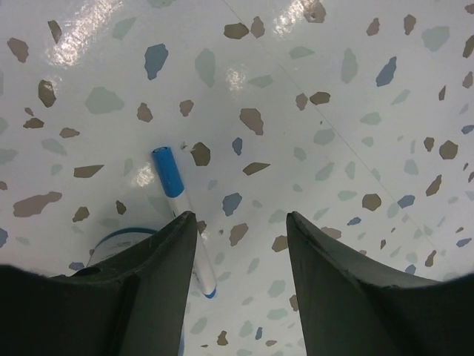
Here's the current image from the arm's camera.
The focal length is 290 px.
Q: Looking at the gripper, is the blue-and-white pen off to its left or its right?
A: To center on the blue-and-white pen, the arm must translate left.
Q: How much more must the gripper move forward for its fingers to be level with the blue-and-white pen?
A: The forward offset of the blue-and-white pen from the gripper's fingertips along the gripper's axis is 1.6 inches.
